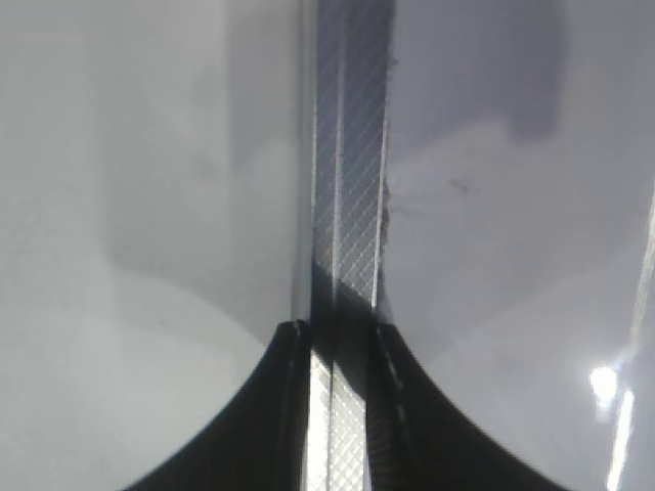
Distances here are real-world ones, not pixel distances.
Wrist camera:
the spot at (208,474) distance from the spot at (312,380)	0.053 meters
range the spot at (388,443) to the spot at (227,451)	0.028 meters
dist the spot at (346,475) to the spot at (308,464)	0.011 meters
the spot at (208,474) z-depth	0.064 meters
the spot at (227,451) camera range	0.070 meters
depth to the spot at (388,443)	0.084 meters
